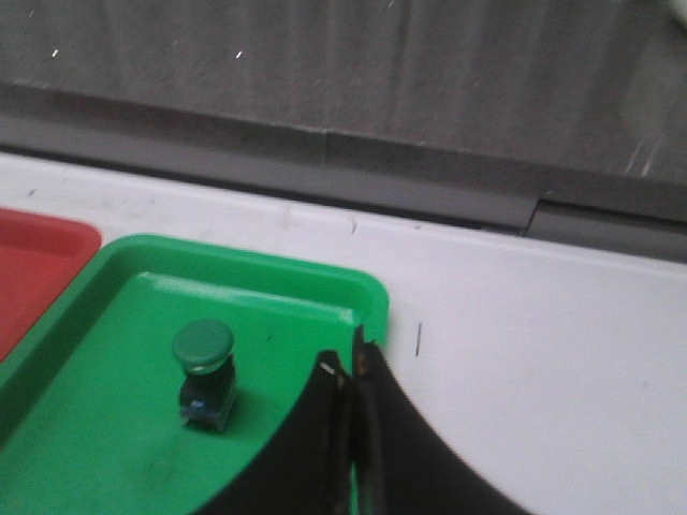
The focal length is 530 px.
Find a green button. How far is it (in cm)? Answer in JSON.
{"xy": [204, 343], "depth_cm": 33.7}
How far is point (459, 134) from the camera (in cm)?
54.2
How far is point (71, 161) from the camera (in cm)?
63.1
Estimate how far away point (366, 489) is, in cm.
7.1
